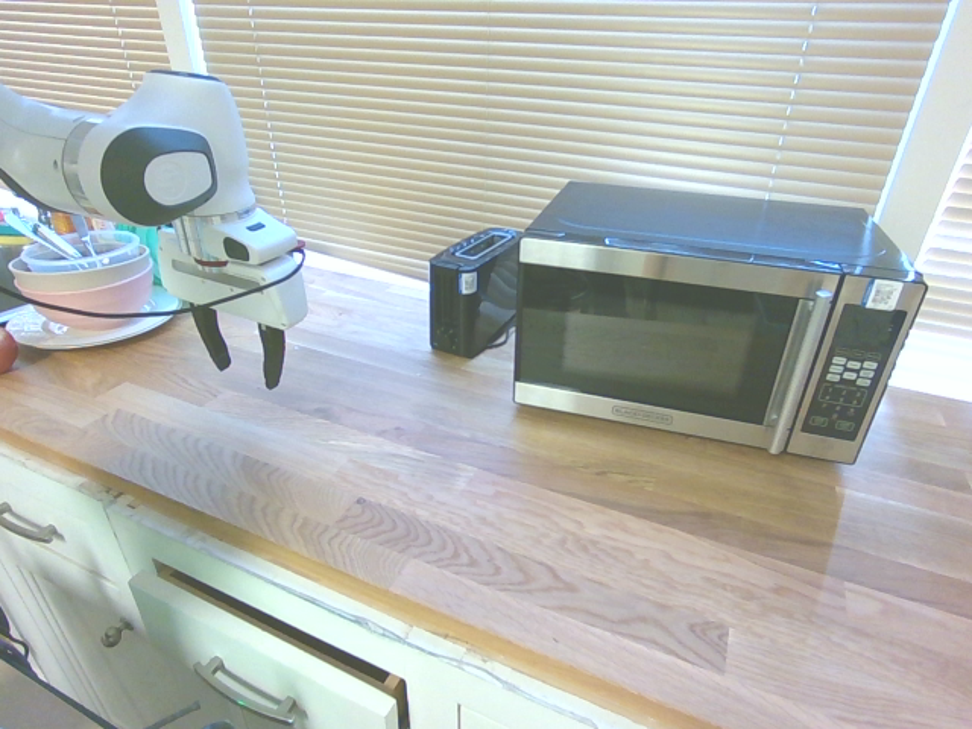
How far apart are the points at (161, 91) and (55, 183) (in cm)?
12.3
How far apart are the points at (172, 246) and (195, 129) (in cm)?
17.6
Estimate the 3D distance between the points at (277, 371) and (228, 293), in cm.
10.9
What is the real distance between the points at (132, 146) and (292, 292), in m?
0.20
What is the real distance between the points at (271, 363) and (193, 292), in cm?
12.1
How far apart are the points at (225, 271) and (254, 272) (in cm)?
5.9
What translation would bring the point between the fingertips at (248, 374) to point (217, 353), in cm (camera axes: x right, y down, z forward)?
-3.7, -2.7, -0.3
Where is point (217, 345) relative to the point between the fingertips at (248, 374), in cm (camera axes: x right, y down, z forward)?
-3.6, -3.6, -0.6
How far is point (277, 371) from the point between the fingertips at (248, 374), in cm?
5.5
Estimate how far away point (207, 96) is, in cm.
56.6
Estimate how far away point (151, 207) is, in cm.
52.7
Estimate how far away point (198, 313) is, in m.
0.73
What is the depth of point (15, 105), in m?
0.52
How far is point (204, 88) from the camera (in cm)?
56.2
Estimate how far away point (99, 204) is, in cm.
52.3
